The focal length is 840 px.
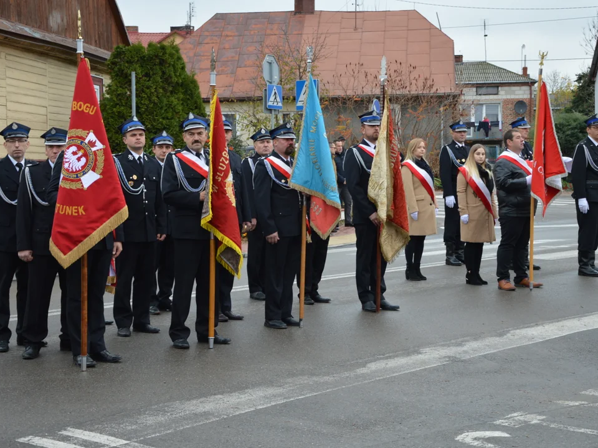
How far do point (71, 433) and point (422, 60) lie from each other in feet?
122

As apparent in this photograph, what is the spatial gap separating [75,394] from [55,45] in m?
15.5

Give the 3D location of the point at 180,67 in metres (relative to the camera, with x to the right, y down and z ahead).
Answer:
(-2.93, -3.88, 20.92)

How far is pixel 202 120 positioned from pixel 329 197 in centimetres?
174

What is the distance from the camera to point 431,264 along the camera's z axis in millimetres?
13685

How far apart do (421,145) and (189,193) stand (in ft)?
17.6

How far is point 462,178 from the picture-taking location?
11.7m

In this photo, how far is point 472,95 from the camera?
217 ft

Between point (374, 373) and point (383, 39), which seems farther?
point (383, 39)

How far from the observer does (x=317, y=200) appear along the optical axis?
9155 mm

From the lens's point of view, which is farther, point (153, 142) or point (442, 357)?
point (153, 142)

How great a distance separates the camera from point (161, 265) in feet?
32.6

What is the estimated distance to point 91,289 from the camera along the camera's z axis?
739 centimetres

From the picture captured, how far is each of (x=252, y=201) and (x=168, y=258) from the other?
1197 mm

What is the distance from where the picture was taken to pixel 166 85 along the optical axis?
20.6m

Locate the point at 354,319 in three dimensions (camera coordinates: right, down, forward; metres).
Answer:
(0.60, 1.04, 9.14)

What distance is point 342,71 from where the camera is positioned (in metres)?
40.1

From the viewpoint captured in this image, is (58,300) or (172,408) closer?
(172,408)

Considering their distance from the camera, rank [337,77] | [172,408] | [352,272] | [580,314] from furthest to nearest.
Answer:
[337,77] > [352,272] > [580,314] > [172,408]

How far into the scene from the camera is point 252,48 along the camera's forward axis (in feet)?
141

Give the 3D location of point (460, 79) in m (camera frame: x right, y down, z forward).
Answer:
(12.89, -11.55, 67.19)

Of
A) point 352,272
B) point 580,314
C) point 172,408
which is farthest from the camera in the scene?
point 352,272

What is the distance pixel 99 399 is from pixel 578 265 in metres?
9.01
